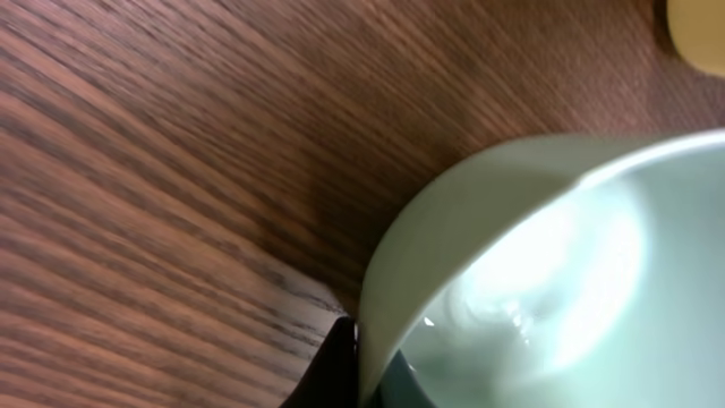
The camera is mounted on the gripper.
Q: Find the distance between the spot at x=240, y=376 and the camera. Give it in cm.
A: 11 cm
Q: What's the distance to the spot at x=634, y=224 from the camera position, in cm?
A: 12 cm
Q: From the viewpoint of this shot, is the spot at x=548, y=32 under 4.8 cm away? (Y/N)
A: N
